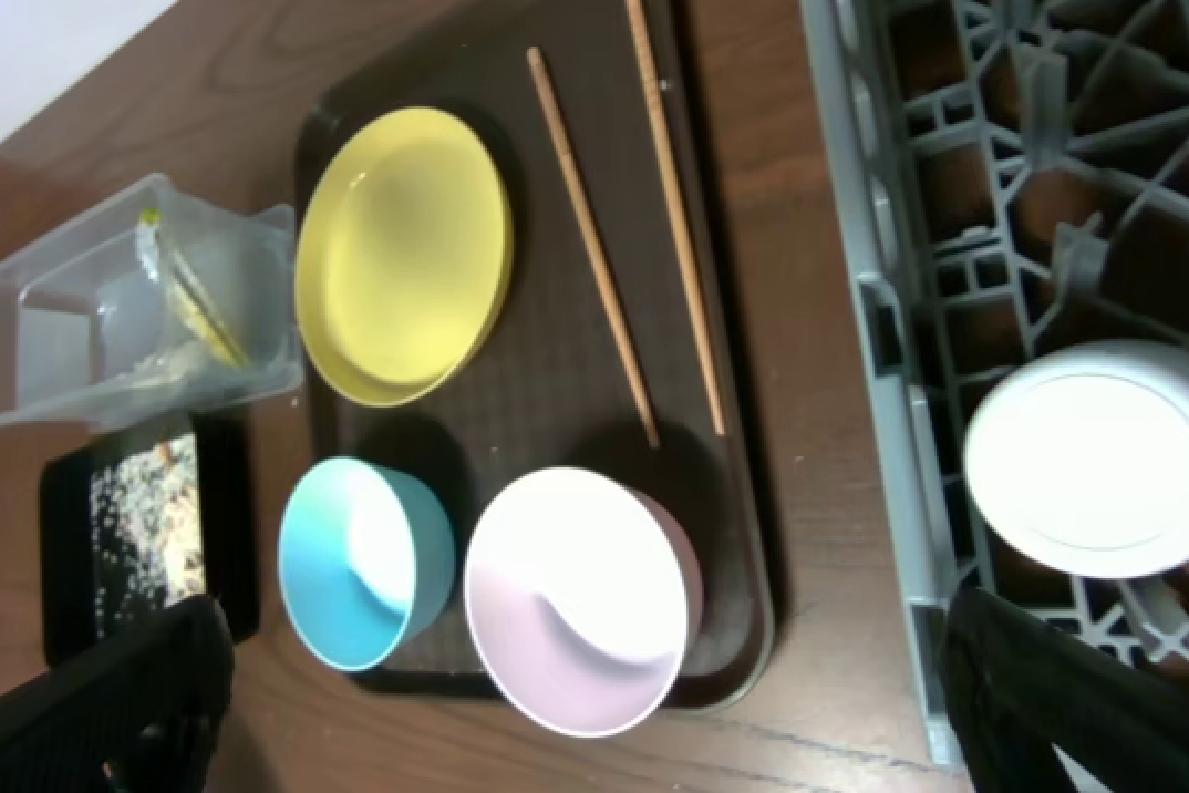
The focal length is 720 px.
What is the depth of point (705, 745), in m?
0.333
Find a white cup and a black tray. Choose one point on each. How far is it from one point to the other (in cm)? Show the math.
White cup: pixel (1121, 466), depth ≈ 17.2 cm
Black tray: pixel (147, 528), depth ≈ 61.8 cm
Offset in the image plane ≈ 51.0 cm
Depth offset = 61.8 - 17.2 = 44.6 cm
Straight-line distance = sqrt(offset in the image plane^2 + depth offset^2) = sqrt(51.0^2 + 44.6^2) = 67.8 cm
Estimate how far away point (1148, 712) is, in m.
0.063
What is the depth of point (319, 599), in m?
0.447
